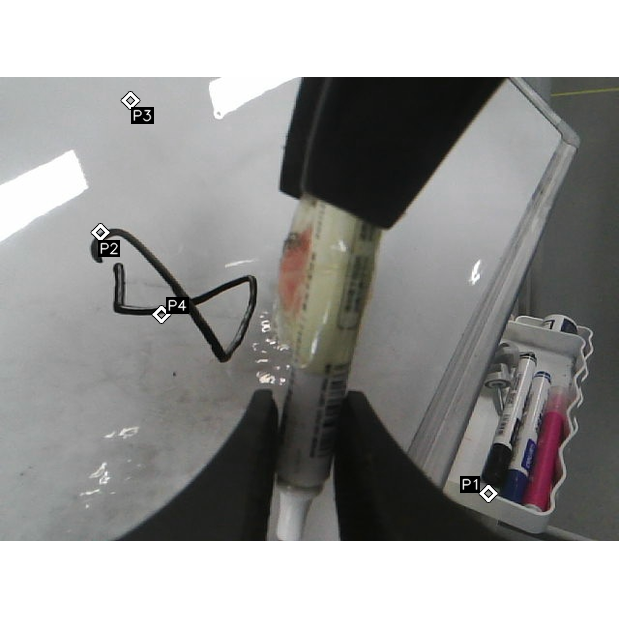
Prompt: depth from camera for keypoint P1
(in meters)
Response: 0.374

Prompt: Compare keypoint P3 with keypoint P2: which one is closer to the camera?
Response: keypoint P2

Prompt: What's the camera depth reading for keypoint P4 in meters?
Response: 0.173

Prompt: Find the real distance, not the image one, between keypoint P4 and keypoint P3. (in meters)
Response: 0.100

